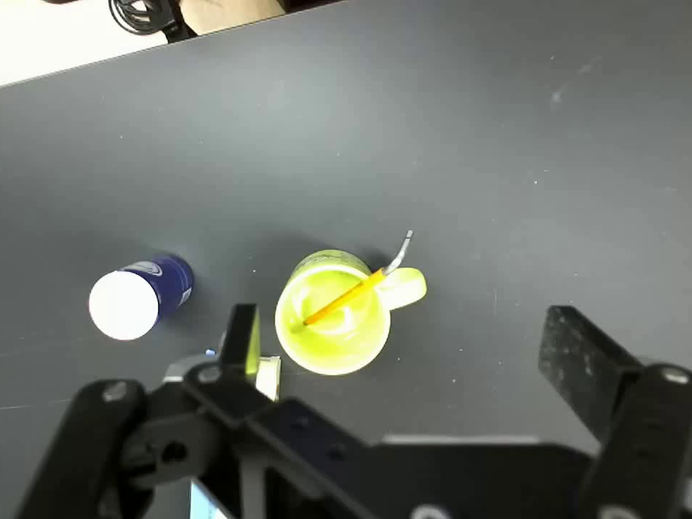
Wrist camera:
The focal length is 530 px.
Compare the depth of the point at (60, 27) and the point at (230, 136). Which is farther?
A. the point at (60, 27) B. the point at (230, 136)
A
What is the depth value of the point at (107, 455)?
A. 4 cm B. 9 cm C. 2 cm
B
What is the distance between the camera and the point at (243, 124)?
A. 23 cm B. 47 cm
B
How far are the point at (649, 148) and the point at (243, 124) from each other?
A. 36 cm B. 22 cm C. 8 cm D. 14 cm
A
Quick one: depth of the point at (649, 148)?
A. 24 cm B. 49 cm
B
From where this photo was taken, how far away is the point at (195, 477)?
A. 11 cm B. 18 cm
A
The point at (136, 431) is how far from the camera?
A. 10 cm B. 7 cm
A
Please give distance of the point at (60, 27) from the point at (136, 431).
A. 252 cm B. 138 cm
B
